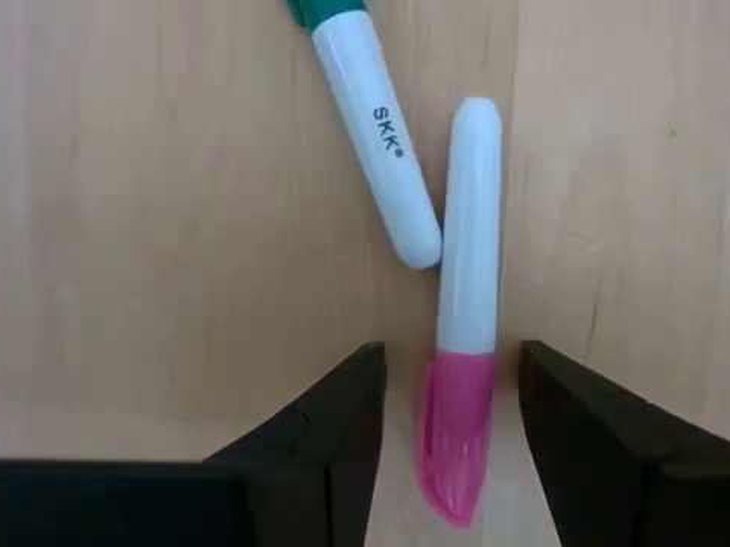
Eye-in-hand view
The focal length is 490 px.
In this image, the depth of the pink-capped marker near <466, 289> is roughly 9.3 cm.
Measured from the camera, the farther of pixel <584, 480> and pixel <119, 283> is pixel <119, 283>.
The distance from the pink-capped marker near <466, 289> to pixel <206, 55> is 7.1 cm.
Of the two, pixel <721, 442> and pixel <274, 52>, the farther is pixel <274, 52>.
